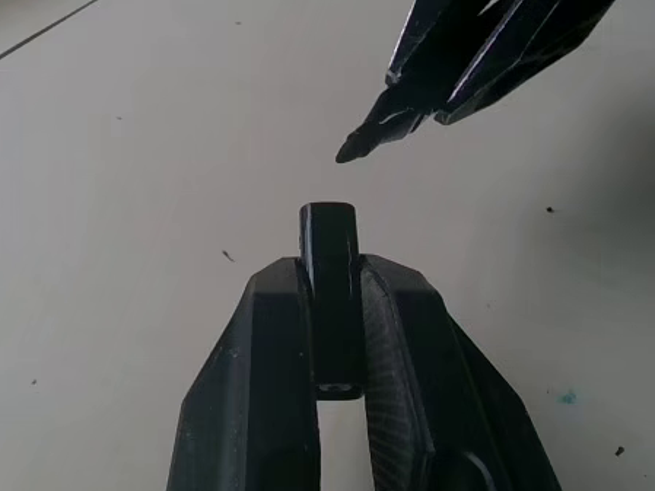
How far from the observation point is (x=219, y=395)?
0.07m

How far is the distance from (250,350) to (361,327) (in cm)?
2.8

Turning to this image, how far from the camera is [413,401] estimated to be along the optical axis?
0.07 meters

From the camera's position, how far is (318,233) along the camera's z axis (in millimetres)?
96

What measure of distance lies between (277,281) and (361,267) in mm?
18

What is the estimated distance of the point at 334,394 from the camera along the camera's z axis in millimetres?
91

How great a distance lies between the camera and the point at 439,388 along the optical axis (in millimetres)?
67

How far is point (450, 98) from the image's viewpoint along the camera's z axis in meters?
0.12

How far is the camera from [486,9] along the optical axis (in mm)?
124

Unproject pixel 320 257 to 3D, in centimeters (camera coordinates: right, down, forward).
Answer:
(-0.1, 0.2, 9.4)

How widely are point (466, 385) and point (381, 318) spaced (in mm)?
17

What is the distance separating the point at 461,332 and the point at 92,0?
0.750ft

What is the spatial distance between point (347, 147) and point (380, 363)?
0.201 ft

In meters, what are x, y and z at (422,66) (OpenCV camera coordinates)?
(0.019, -0.036, 0.116)

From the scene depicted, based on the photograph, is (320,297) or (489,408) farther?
(320,297)

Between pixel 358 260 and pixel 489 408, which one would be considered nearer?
pixel 489 408

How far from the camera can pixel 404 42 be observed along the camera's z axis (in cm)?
11.5

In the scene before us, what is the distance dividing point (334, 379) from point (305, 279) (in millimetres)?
16

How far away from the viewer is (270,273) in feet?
0.29

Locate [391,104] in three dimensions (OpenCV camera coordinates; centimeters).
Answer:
(1.3, -3.0, 12.1)
